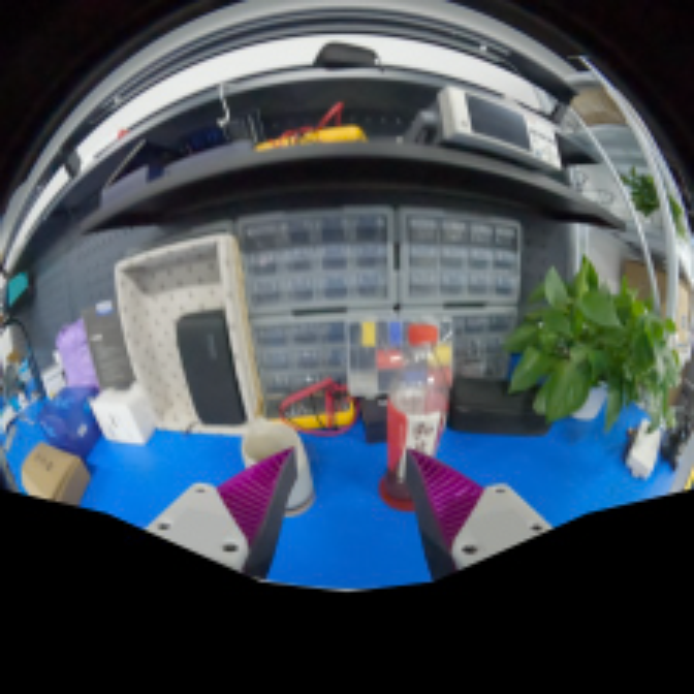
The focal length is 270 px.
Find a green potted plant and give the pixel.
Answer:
[596, 336]

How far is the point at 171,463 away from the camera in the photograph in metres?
0.37

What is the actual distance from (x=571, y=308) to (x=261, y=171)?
0.55 metres

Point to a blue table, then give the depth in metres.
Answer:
[187,466], 0.368 metres

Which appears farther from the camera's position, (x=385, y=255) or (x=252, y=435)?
(x=385, y=255)

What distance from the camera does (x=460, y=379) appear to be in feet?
1.58

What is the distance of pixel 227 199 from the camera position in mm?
475

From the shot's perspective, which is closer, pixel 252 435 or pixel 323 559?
pixel 323 559

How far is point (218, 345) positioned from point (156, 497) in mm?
282

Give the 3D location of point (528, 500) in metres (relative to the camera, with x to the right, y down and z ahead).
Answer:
(0.257, 0.221, 0.270)

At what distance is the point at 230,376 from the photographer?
0.42m

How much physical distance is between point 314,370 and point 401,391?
294 mm

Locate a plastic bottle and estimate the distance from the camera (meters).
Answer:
(413, 379), 0.248 meters

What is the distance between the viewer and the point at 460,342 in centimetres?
51.9

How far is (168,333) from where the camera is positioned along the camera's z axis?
0.46 m

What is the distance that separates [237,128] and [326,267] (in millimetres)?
344

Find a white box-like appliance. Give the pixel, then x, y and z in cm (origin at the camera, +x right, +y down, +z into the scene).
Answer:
(125, 416), at (-43.6, 13.9, 37.4)

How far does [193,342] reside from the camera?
0.39 metres

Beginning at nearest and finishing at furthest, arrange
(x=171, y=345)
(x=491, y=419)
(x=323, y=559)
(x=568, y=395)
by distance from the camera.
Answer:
1. (x=323, y=559)
2. (x=568, y=395)
3. (x=491, y=419)
4. (x=171, y=345)

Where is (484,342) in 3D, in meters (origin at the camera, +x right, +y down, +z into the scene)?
(0.289, -0.007, 0.524)

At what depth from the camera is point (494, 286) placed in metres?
0.49
